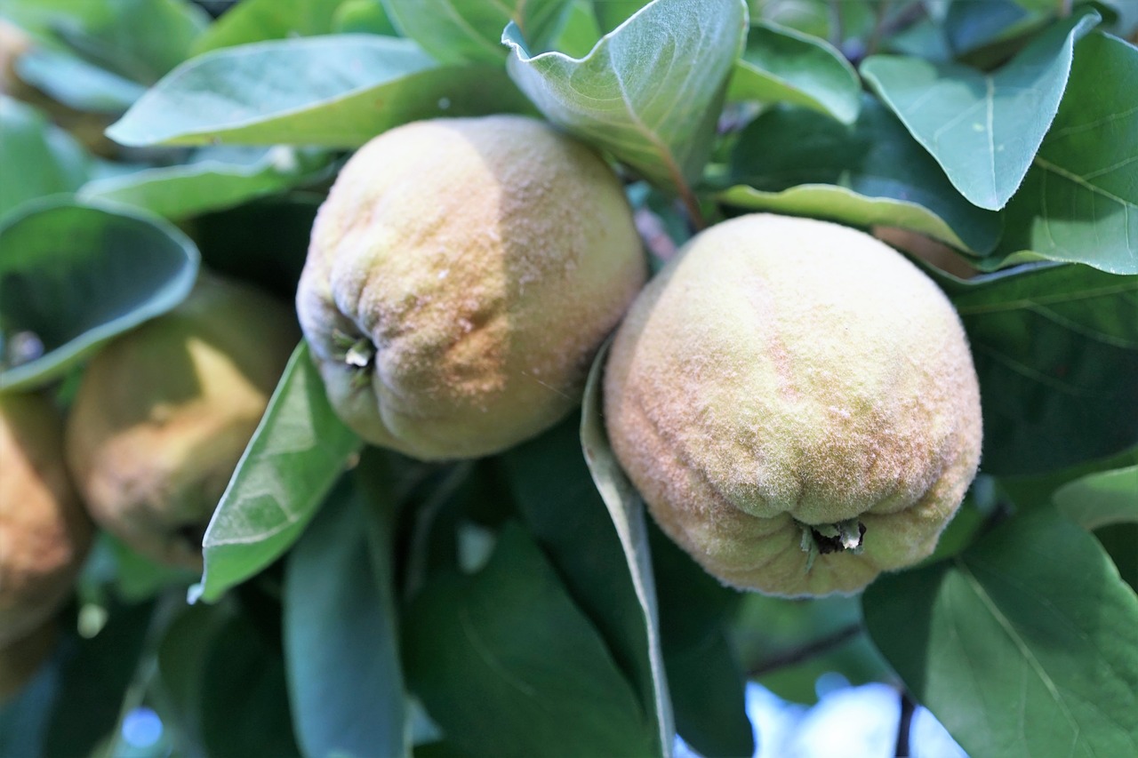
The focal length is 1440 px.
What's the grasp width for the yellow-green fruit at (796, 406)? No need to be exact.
7 centimeters

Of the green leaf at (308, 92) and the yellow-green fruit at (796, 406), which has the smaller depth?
The yellow-green fruit

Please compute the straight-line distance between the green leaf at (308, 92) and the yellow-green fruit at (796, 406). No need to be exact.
15 centimeters

